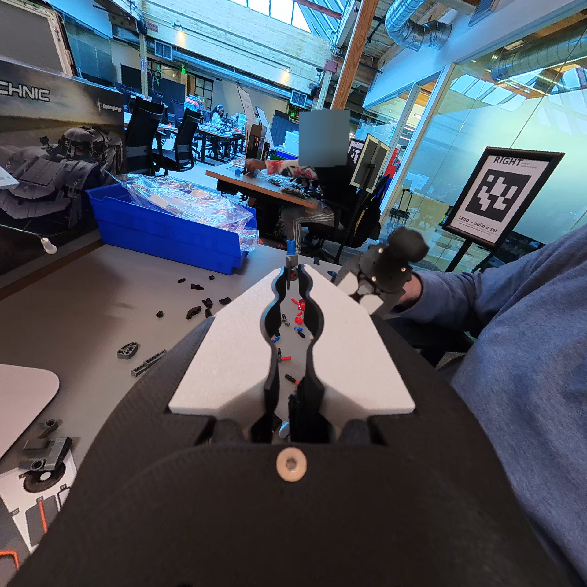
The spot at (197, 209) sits 51 cm from the camera.
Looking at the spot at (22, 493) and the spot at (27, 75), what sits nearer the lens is the spot at (22, 493).
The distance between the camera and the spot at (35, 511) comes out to 18 cm.
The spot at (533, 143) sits 195 cm from the camera.
